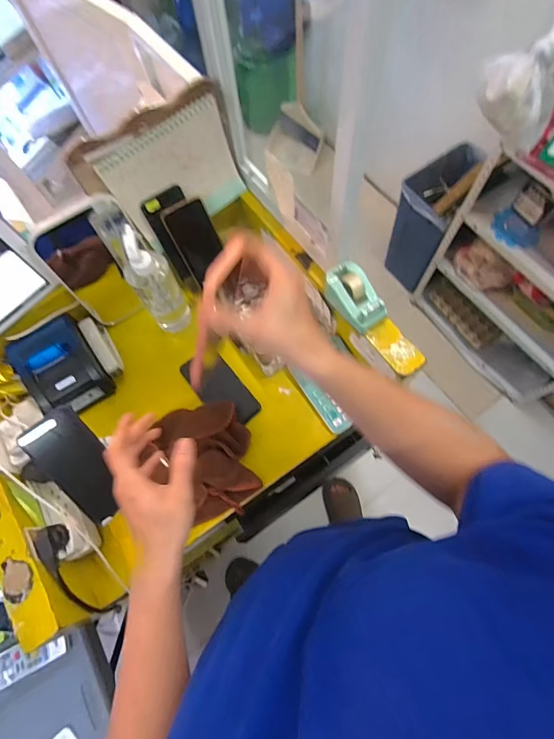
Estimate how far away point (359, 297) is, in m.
0.56
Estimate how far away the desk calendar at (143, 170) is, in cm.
61.4
